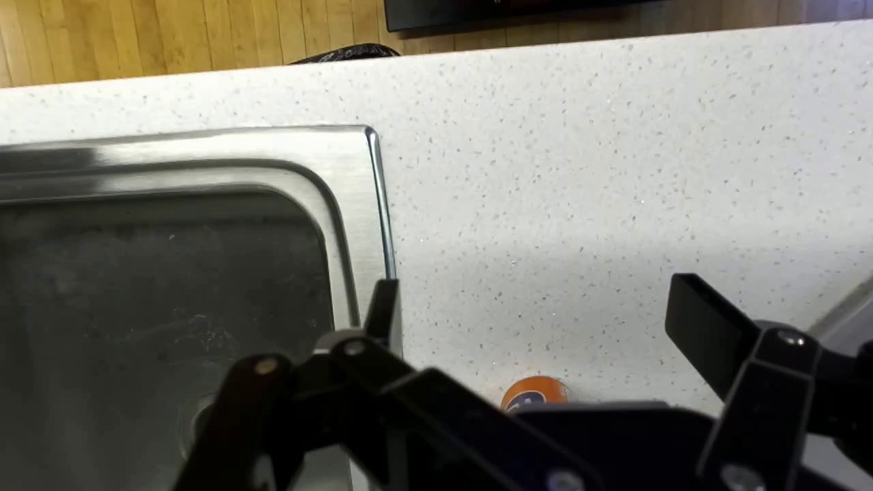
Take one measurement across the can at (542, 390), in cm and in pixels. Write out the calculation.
Real size ≈ 4.8 cm
Edges: (502, 396), (567, 387)
Size in the image = √((567 − 502)² + (396 − 387)²) = 66 px
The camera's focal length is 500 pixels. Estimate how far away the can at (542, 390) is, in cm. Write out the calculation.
Depth = focal length × real size / size in the image = 500 × 4.8 / 66 = 36.4 cm
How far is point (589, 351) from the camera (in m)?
0.365
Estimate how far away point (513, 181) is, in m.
0.346
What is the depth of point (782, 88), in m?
0.321
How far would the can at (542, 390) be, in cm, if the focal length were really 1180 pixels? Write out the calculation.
Depth = focal length × real size / size in the image = 1180 × 4.8 / 66 = 85.8 cm
